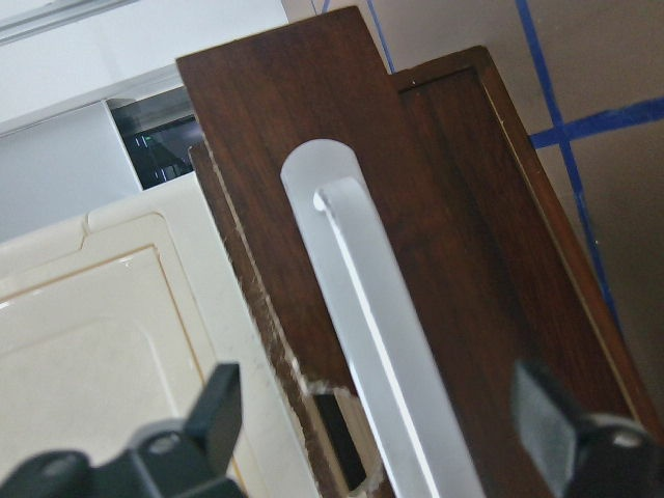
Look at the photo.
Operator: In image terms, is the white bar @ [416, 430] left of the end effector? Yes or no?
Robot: No.
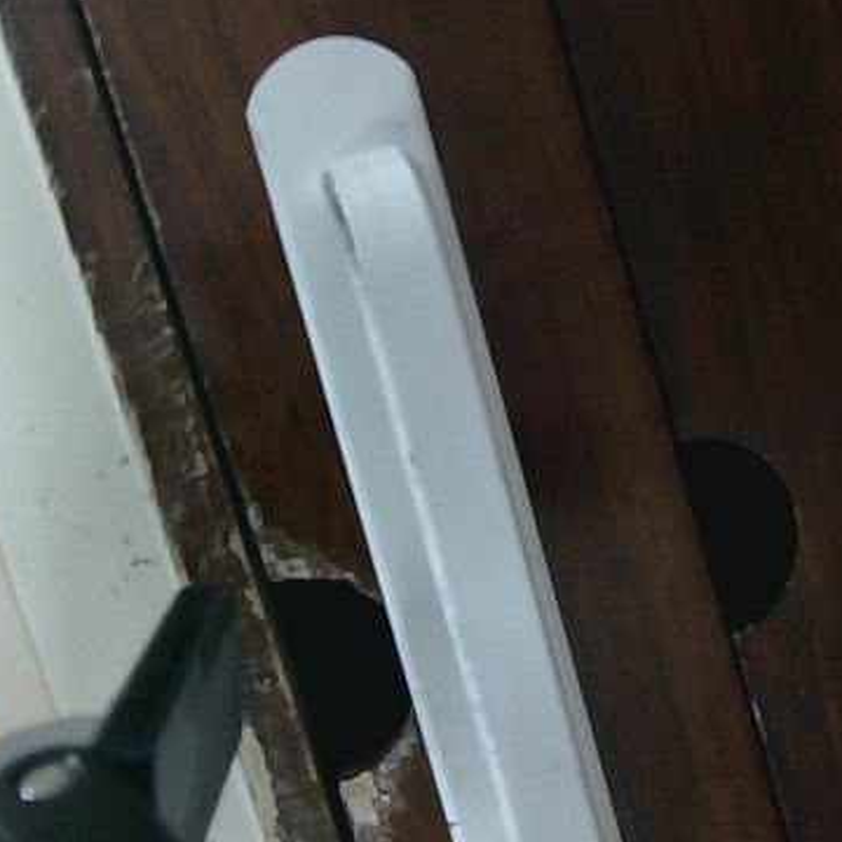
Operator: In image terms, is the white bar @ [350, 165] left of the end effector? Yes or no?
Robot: Yes.
